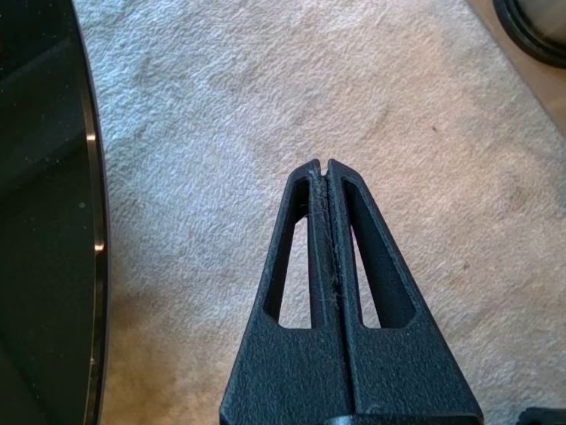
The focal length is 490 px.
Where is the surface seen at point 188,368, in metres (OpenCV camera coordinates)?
(-0.124, 0.203, 0.643)

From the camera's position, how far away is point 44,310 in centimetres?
21.7

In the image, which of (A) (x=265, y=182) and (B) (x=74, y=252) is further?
(A) (x=265, y=182)

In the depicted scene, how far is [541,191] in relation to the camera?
0.668 metres

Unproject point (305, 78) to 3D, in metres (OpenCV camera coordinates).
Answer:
(0.031, -0.182, 0.673)

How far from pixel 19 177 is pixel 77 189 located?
2.8cm

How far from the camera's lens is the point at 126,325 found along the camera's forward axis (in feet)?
2.112

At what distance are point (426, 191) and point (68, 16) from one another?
0.530m

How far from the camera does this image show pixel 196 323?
0.646 metres

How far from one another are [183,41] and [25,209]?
1.677 ft

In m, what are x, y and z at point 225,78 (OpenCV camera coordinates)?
(-0.079, -0.182, 0.671)

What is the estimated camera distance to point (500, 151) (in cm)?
67.1

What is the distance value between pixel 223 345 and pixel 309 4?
47.9 centimetres

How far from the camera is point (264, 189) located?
66.0cm

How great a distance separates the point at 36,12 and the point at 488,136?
0.599 metres

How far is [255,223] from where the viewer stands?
656 millimetres

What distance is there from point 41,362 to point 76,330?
0.070 ft

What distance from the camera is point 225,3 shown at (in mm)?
679

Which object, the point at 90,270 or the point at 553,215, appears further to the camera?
the point at 553,215

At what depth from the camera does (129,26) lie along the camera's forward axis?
67.4 cm
